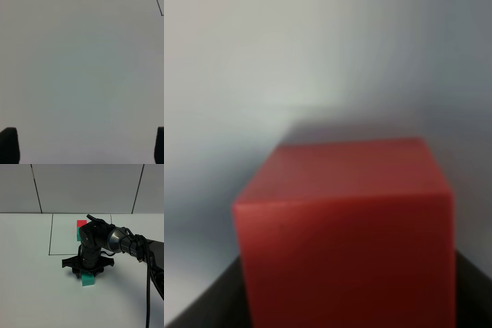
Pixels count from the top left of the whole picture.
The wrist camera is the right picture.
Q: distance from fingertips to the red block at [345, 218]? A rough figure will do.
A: 5 cm
